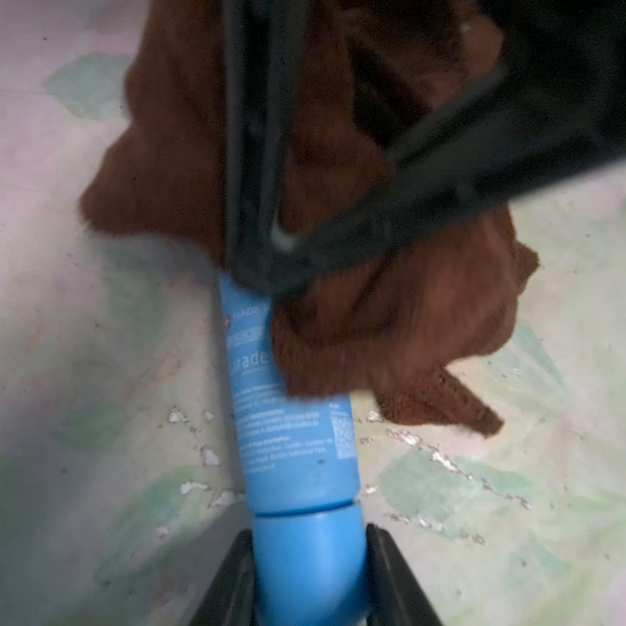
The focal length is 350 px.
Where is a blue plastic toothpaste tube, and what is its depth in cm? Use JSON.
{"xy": [297, 437], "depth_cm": 8.0}
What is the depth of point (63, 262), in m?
0.114
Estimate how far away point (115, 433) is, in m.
0.102
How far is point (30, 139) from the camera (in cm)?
12.4
